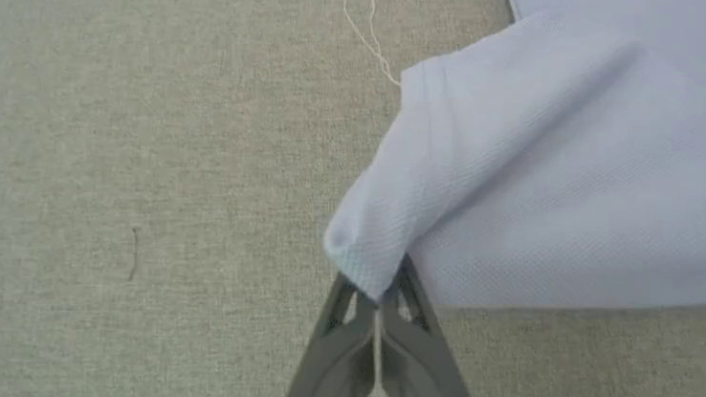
Does the camera see pixel [175, 25] at a greater distance than pixel [237, 376]? Return JSON. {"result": true}
Does the camera see pixel [461, 5] at a greater distance than pixel [626, 330]? Return JSON. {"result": true}
depth from camera for pixel [513, 327]
(Unit: mm) A rough figure will do. Return JSON. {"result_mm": 177}
Please determine how far apart pixel [175, 25] and pixel [237, 376] are. (Unit: mm) A rough figure will do. Return JSON. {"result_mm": 176}
please estimate depth for pixel [183, 377]
(Unit: mm) A rough figure will do. Return JSON. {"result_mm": 182}
Depth estimate for pixel [190, 379], please. (Unit: mm) A rough figure will do. Return JSON. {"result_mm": 182}
